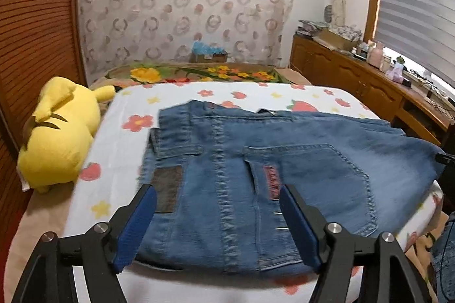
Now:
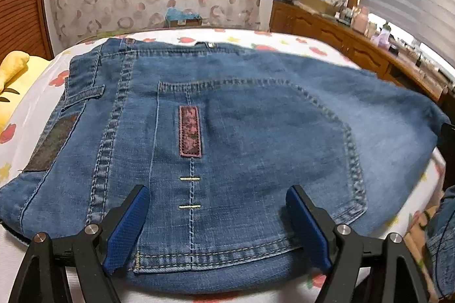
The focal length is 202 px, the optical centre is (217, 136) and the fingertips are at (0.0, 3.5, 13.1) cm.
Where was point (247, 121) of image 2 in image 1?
[307, 177]
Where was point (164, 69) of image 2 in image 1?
[243, 134]
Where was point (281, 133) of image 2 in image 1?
[326, 184]
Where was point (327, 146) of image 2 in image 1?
[354, 190]
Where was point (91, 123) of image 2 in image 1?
[198, 175]
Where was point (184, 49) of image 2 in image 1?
[255, 117]
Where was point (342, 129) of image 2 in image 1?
[363, 178]
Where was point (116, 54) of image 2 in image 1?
[203, 117]
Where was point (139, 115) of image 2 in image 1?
[236, 172]
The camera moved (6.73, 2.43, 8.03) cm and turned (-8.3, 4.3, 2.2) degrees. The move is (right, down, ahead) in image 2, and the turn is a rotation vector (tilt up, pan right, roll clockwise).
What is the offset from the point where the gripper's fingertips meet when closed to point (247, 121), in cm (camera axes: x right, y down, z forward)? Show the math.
Same point in image 1: (307, 177)
Lens distortion: too large to triangulate
Depth by eye ≈ 15.4 cm
Right of the camera = (x − centre x) × depth ÷ focal length = (247 − 217) × 15.4 ÷ 202 = 2.3 cm
Down from the camera = (y − centre y) × depth ÷ focal length = (121 − 136) × 15.4 ÷ 202 = -1.1 cm
From the fingertips = (right, down, depth) − fingertips = (2.3, -1.1, 15.4) − (0.0, 3.5, 13.1) = (2.3, -4.6, 2.3) cm
Between the fingers? no
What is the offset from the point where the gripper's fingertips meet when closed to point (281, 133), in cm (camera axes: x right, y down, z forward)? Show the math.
Same point in image 1: (326, 184)
Lens distortion: too large to triangulate
Depth by eye ≈ 14.8 cm
Right of the camera = (x − centre x) × depth ÷ focal length = (281 − 217) × 14.8 ÷ 202 = 4.7 cm
Down from the camera = (y − centre y) × depth ÷ focal length = (133 − 136) × 14.8 ÷ 202 = -0.2 cm
From the fingertips = (right, down, depth) − fingertips = (4.7, -0.2, 14.8) − (0.0, 3.5, 13.1) = (4.7, -3.7, 1.7) cm
Between the fingers? no
